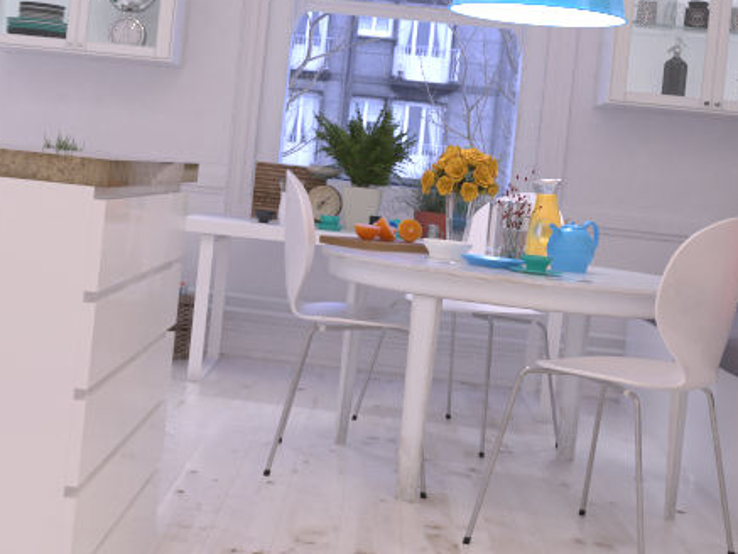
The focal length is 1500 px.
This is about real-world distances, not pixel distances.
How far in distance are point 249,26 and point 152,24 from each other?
0.54 metres

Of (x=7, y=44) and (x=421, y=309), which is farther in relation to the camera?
(x=7, y=44)

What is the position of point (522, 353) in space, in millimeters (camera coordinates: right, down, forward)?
(658, 327, 6639)

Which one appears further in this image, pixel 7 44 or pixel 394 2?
pixel 394 2

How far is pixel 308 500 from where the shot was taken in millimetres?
3939

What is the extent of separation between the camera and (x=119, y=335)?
8.58 feet

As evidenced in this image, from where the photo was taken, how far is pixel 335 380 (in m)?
6.16

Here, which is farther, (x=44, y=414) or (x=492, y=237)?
(x=492, y=237)

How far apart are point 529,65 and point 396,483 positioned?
2.83m

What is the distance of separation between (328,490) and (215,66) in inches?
116

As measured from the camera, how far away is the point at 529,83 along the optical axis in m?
6.60

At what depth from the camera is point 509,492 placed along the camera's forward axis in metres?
4.36

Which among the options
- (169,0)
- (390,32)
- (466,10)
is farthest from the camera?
(390,32)

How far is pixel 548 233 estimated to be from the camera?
15.4 feet

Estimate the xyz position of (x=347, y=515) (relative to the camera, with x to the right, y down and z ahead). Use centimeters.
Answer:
(-6, 59, 382)

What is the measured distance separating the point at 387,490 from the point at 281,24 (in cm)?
297

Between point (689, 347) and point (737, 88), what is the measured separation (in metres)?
2.85

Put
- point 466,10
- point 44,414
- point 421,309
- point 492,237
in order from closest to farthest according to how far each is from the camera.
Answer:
point 44,414 → point 421,309 → point 492,237 → point 466,10

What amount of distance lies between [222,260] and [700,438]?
2229mm

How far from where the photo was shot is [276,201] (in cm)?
629

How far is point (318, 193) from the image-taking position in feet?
20.2

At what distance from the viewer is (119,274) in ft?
8.35

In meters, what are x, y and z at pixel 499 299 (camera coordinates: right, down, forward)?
(0.33, 0.06, 3.96)
